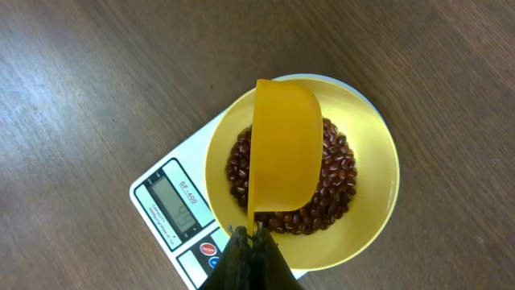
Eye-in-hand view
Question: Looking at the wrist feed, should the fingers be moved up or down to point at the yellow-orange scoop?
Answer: Up

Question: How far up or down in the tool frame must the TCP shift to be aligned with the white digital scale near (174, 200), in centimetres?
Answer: 7.3 cm down

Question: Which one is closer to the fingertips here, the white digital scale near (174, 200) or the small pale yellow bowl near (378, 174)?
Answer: The small pale yellow bowl

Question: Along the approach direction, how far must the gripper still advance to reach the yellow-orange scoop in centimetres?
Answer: Approx. 2.1 cm

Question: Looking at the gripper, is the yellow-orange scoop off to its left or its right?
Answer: Right

